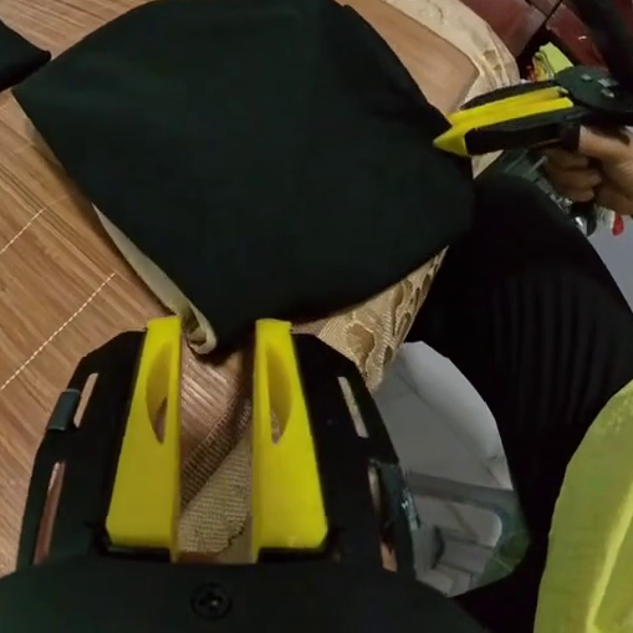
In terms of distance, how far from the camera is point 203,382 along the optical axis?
0.612 feet

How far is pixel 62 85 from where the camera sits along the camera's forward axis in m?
0.163

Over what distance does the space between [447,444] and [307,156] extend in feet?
3.348

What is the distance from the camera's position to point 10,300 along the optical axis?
5.90 inches

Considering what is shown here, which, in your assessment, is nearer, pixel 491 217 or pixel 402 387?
pixel 491 217

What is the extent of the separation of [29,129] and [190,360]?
0.234 metres

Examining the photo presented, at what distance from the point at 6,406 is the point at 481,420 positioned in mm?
1264

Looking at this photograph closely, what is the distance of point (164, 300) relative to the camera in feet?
0.608

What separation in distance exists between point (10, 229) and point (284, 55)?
0.237 metres

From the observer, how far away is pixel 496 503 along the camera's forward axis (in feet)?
1.575

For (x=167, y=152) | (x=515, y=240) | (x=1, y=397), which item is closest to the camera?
(x=1, y=397)

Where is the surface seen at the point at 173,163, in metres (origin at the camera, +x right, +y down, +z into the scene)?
(-0.078, -0.090, 0.180)

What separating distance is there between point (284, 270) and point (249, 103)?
120mm

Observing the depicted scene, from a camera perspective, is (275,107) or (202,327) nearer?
(202,327)

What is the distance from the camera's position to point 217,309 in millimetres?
179

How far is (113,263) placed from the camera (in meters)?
0.186

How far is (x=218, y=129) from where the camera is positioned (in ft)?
0.645

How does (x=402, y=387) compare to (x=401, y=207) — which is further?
(x=402, y=387)

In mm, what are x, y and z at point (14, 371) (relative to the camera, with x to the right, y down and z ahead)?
(-160, 30, 139)

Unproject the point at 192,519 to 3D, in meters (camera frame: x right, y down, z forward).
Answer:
(-0.060, 0.108, 0.158)

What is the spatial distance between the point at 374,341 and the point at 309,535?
20.6 centimetres

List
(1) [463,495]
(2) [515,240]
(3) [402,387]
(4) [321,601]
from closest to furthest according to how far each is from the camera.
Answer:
1. (4) [321,601]
2. (2) [515,240]
3. (1) [463,495]
4. (3) [402,387]

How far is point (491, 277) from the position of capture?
408 mm
